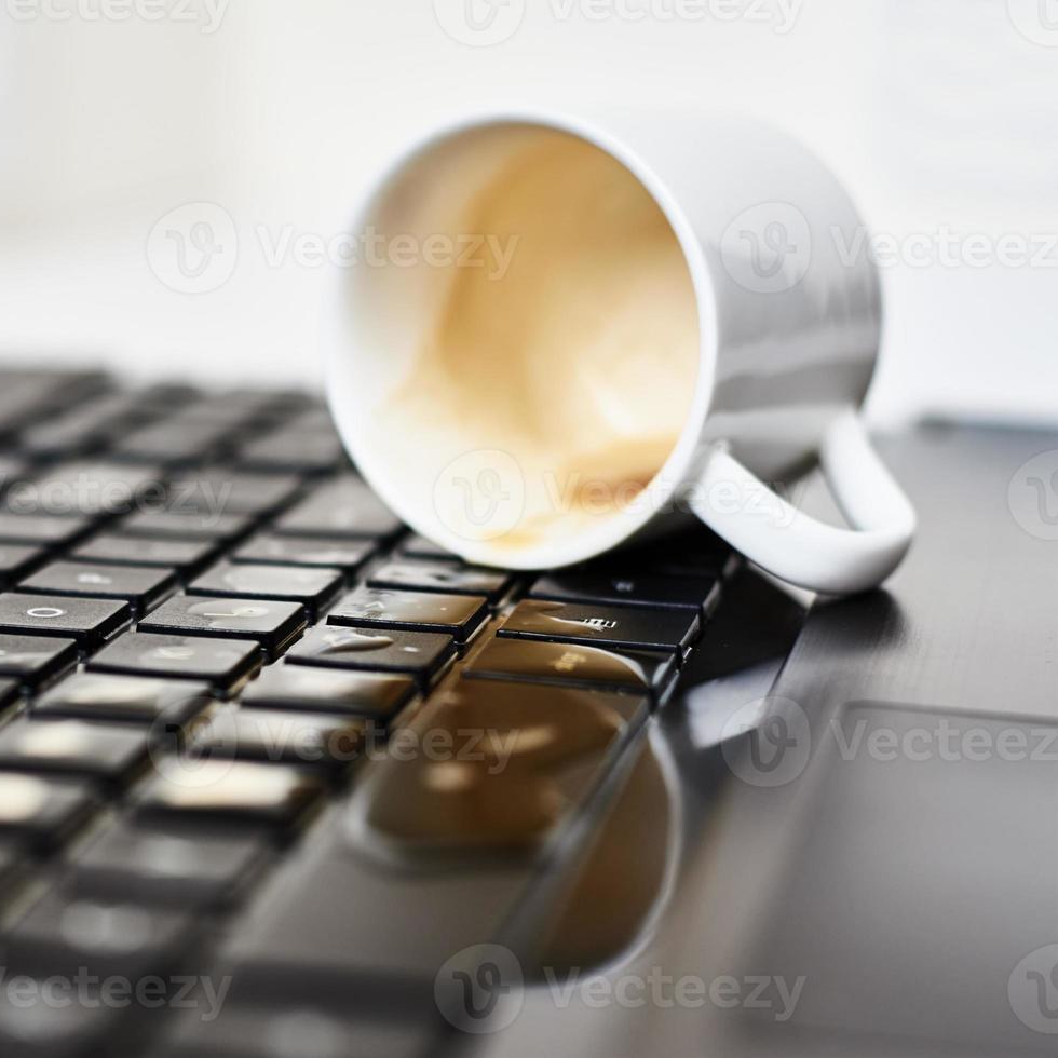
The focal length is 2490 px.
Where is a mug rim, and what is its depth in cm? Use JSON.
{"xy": [703, 376], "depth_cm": 31.1}
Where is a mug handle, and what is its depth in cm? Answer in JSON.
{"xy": [806, 534], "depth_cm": 31.6}
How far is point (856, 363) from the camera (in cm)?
34.1
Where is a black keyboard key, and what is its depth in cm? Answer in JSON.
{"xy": [428, 823], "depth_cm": 25.9}
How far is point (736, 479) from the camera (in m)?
0.318
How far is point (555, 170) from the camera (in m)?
0.349
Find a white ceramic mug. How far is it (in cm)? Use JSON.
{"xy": [620, 344], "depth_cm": 35.6}
